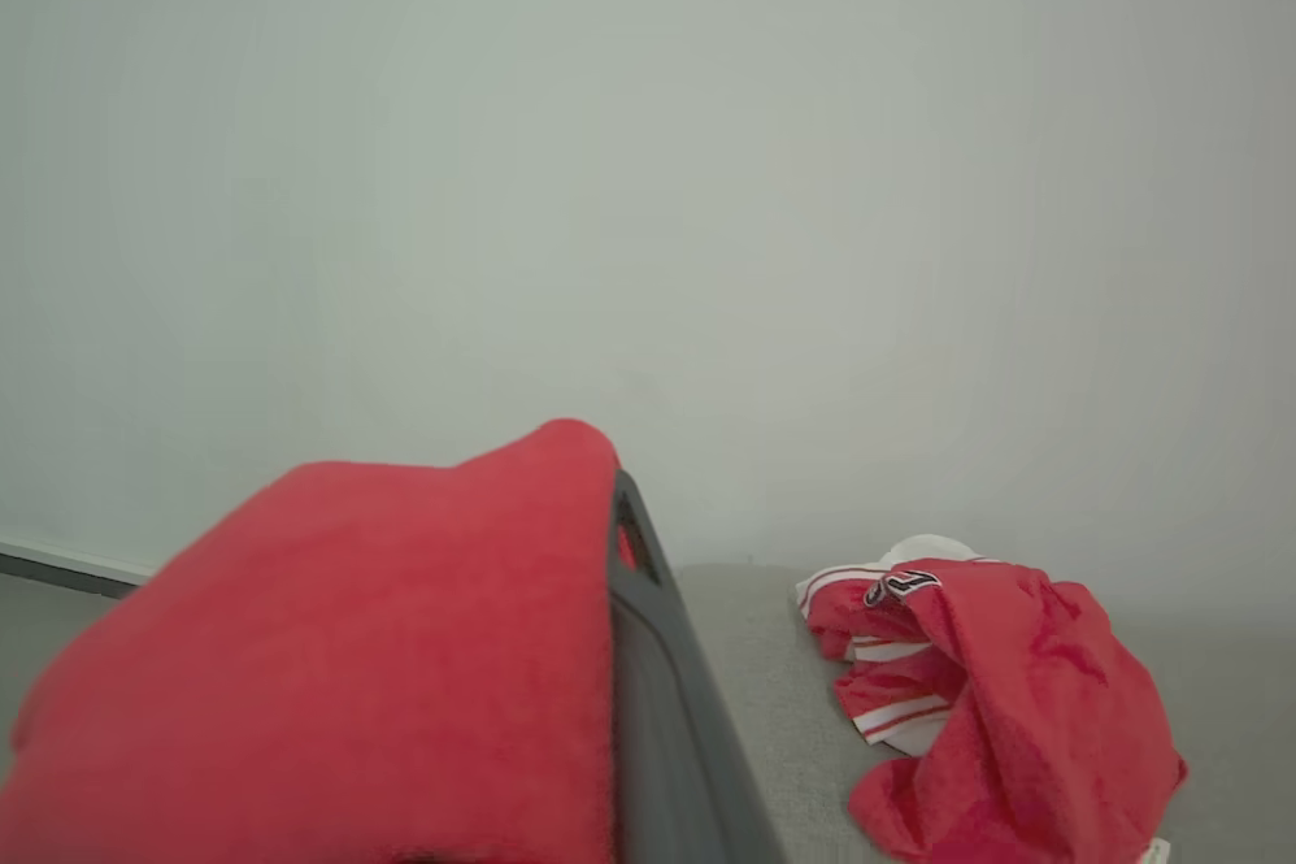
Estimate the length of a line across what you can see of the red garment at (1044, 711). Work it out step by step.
Real span ~ 16.4 cm
Opposite edges: (846, 709), (1164, 713)
Span in the image = sqrt((1164 - 846)**2 + (713 - 709)**2) = 318 px
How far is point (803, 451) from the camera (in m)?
0.624
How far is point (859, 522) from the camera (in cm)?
64.7
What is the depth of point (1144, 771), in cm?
29.9
